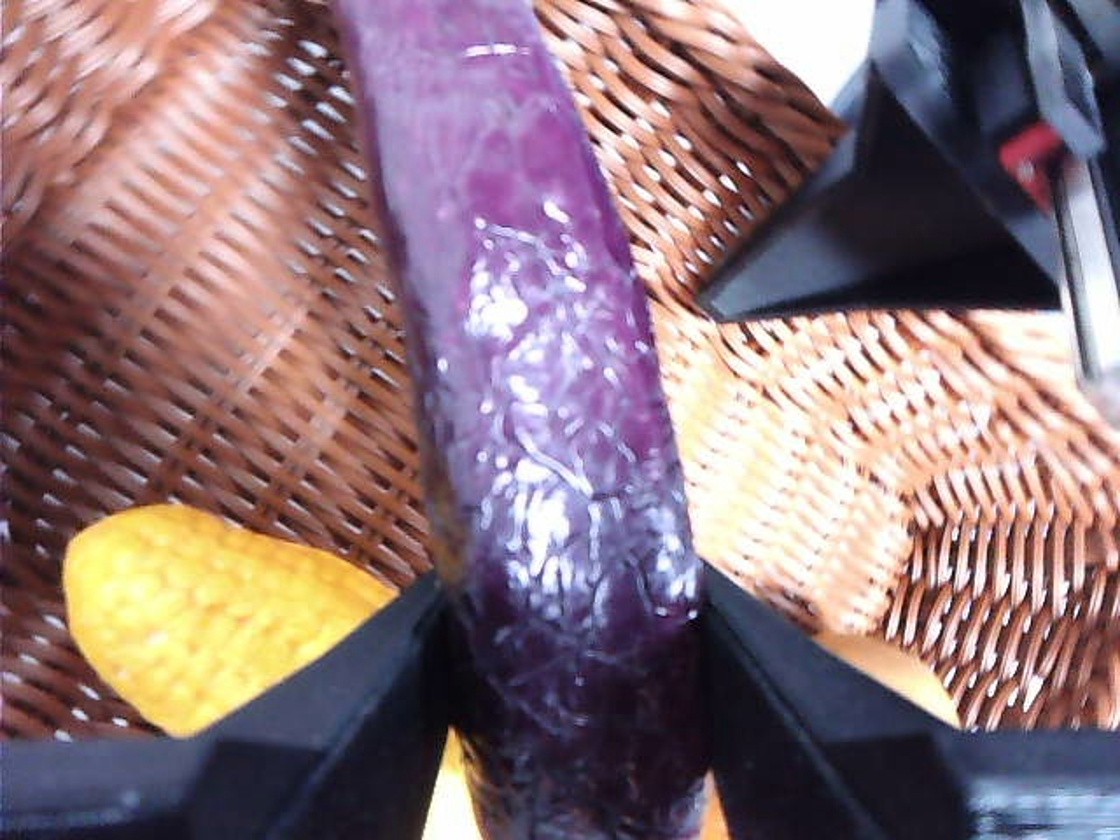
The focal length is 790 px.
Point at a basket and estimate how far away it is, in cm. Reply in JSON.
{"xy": [210, 265], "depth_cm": 19.3}
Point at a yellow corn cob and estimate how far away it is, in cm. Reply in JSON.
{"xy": [193, 615], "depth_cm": 15.7}
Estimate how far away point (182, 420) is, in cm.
18.6
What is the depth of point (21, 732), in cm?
17.8
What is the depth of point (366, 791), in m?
0.05
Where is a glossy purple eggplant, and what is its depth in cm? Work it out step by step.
Position in the image: (541, 438)
Edges: (422, 436), (662, 393)
Size in pixels = √((662 − 422)² + (436 − 393)²) = 244 px
True size ≈ 2.8 cm
Depth = focal length × true size ÷ size in pixels = 790 × 2.8 ÷ 244 = 9.1 cm
